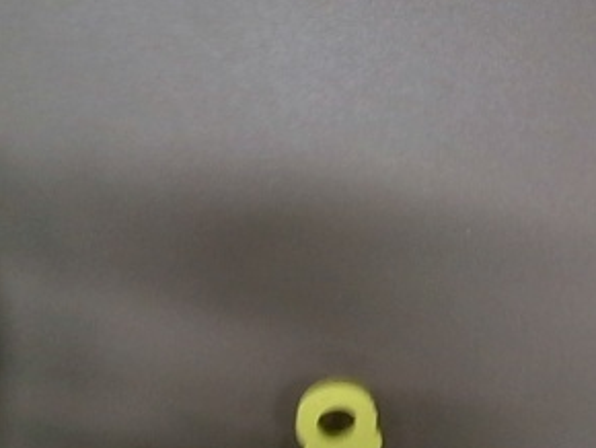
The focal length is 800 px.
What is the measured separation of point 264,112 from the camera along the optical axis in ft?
0.794

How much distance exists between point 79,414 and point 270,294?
0.070 meters

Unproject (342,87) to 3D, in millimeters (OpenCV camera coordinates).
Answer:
(14, -41, 241)

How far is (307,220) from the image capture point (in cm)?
24.6

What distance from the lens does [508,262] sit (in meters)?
0.248

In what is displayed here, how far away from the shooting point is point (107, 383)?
25.2 centimetres

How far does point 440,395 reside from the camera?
25.3 centimetres

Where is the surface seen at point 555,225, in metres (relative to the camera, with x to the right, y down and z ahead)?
(0.082, 0.000, 0.246)

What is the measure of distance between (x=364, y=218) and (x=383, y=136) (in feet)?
0.085

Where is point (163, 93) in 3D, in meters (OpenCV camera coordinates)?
(-0.040, -0.039, 0.241)

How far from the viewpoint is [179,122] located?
9.54 inches

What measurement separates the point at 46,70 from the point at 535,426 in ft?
0.617

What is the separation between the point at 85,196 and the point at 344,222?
3.09 inches

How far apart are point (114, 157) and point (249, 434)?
9.6 centimetres

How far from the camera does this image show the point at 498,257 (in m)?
0.247

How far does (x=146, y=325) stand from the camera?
25.0 centimetres

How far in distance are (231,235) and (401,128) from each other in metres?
0.062

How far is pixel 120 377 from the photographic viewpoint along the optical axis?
0.826 ft
